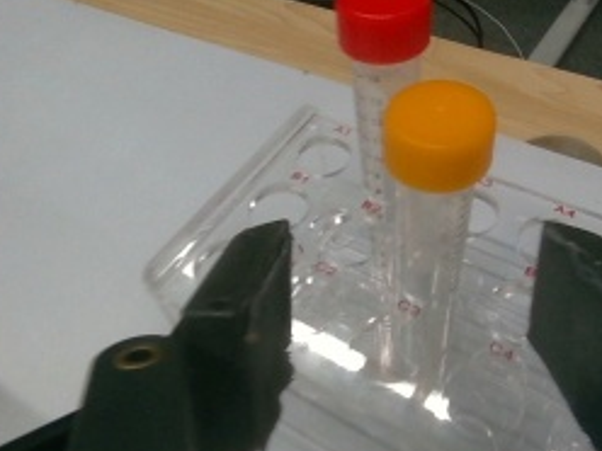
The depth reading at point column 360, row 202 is 6.0 inches.
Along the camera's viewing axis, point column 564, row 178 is 9.4 inches out.
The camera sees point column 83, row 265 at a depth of 9.6 inches.
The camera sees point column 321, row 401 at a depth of 7.3 inches.
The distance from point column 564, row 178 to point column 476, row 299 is 5.7 inches.
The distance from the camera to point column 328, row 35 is 14.8 inches.
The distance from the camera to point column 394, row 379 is 4.7 inches.
